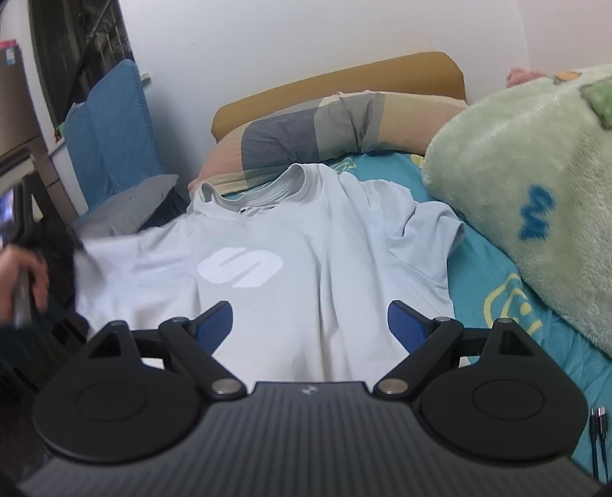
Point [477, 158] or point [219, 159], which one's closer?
I'd say point [477, 158].
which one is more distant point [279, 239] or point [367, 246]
I'd go with point [279, 239].
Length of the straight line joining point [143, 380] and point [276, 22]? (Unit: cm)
I'd say 104.7 cm.
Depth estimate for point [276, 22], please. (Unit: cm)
Around 75.9 cm.
